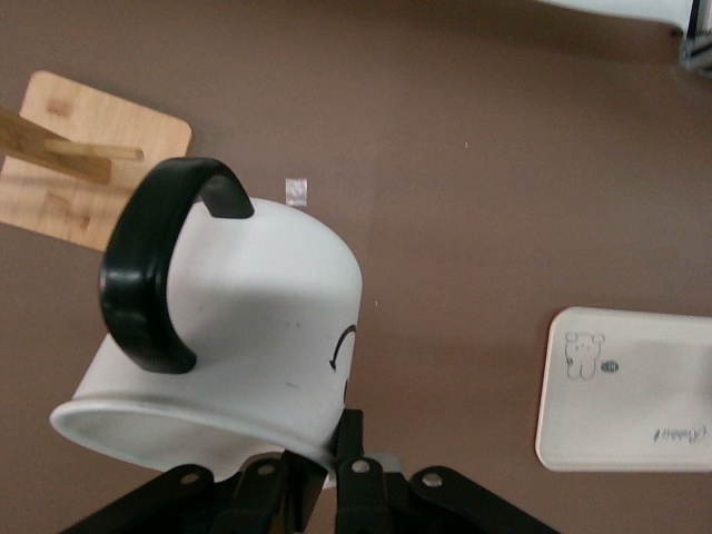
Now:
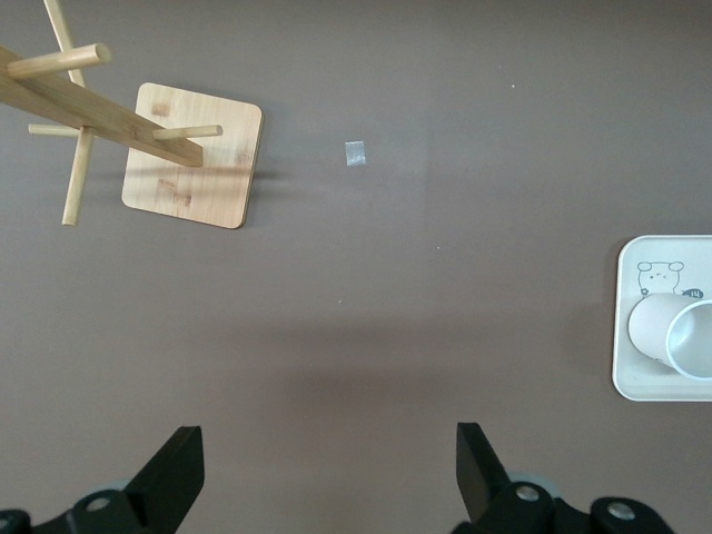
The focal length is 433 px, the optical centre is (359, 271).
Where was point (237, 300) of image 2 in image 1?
hidden
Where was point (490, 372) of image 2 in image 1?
[418, 438]
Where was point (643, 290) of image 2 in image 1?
[568, 360]
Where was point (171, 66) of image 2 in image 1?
[80, 56]
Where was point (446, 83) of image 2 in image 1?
[400, 131]
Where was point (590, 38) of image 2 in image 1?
[540, 109]
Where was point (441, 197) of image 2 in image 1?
[384, 250]
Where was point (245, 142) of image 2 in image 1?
hidden
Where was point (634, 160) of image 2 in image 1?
[570, 233]
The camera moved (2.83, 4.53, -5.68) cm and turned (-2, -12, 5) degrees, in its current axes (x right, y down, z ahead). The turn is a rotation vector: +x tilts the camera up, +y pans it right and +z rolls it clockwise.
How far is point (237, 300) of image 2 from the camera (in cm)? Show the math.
Same point in image 1: hidden, so can't triangulate
Estimated depth ≈ 57.4 cm
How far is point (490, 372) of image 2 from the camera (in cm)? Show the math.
Same point in image 1: (418, 438)
Lens distortion: small
With the camera's turn undone = (418, 438) rotated by (2, 12, -5) degrees = (528, 420)
Parallax in y = 420 - 372 = 48 px
Pixels from centre = 420 - 271 = 149 px
Depth = (focal length * move down - pixels from centre * move ahead) / parallax = (433 * 4.53 - 149 * (-5.68)) / 48 = (1961.49 - (-846.32)) / 48 = 2807.81 / 48 = 58.5 cm
